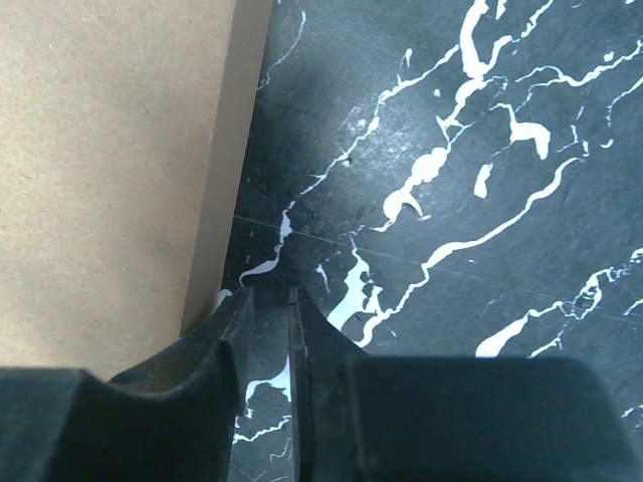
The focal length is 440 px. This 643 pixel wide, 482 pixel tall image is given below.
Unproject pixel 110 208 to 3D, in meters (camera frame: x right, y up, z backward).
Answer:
(-0.072, 0.011, -0.144)

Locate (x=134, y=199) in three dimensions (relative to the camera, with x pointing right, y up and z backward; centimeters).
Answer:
(-6.4, 1.4, -14.4)

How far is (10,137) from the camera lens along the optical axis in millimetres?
134

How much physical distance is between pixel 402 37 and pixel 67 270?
0.448ft

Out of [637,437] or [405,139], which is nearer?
[405,139]

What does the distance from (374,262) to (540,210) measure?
0.06 meters

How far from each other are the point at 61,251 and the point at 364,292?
0.357ft

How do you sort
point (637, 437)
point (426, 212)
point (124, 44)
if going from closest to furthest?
point (124, 44), point (426, 212), point (637, 437)

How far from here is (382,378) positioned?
33 mm

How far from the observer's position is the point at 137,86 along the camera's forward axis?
13.3 centimetres

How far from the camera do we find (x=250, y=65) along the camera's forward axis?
134 millimetres

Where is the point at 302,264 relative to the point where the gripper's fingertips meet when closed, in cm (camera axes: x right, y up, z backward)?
(1.1, 1.1, -0.9)

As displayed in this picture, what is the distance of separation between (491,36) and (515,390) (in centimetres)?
13.3

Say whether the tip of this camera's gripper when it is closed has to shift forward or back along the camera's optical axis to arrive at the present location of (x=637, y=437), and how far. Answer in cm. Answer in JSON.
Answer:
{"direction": "forward", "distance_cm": 4.0}

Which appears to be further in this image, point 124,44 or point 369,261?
point 369,261

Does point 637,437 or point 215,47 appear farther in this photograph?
point 637,437

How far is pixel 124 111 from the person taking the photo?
0.14m

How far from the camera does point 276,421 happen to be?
17.7cm

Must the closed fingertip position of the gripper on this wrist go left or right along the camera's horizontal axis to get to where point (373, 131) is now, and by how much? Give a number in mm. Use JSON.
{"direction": "right", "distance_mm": 35}

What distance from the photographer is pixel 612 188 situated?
15.4 centimetres

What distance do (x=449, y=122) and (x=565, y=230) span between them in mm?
58

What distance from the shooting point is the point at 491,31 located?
13.7 centimetres

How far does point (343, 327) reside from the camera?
166mm

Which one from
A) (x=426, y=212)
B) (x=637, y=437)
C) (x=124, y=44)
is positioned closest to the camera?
(x=124, y=44)

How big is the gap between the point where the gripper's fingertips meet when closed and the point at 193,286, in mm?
29

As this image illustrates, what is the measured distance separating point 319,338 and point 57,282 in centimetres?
10.9

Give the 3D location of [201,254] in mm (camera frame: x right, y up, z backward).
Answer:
(-43, -5, -152)
